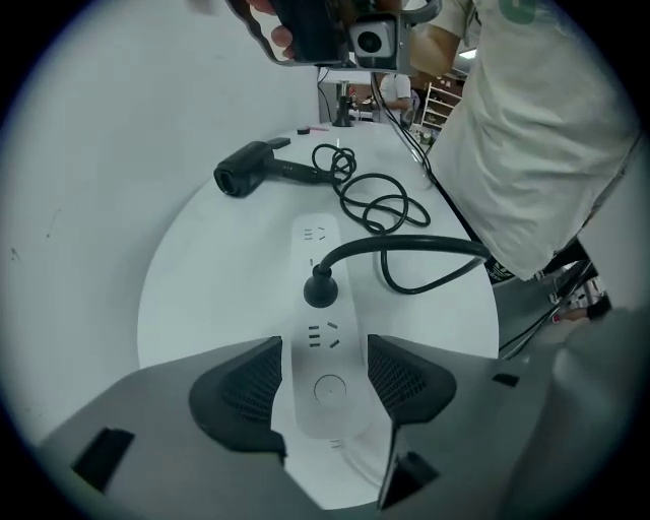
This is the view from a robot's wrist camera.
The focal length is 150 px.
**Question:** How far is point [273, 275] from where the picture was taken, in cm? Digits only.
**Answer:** 15.9

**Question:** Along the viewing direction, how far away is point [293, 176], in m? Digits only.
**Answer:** 0.240

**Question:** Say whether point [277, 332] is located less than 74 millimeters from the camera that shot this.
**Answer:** No.

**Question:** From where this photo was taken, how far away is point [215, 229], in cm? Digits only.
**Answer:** 20.0

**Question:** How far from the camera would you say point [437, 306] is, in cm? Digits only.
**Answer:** 13.9

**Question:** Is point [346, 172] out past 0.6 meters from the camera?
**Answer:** No.

